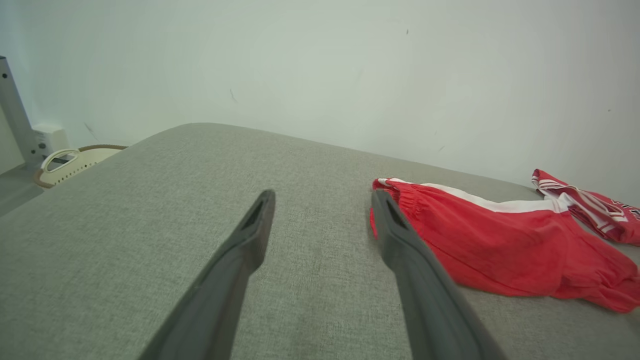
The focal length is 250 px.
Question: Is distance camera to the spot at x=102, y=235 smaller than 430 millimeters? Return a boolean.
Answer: True

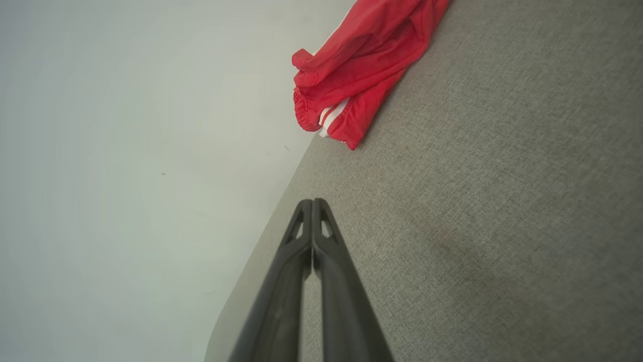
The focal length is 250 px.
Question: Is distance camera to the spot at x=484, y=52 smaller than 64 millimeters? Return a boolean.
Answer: False

